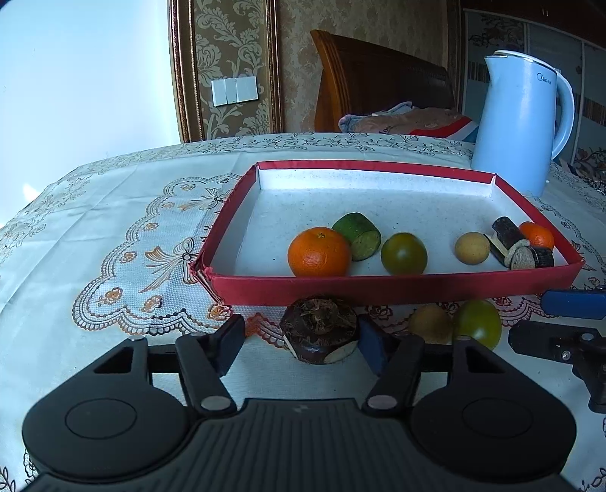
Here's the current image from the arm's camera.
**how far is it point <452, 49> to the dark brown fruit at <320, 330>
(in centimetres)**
313.0 centimetres.

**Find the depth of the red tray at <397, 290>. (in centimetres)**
16.7 centimetres.

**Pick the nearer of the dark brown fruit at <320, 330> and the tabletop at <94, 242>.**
The dark brown fruit.

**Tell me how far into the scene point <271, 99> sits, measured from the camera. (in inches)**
37.1 inches.

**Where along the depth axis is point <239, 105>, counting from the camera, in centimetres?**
86.3 centimetres.

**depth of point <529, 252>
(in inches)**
6.7 inches.

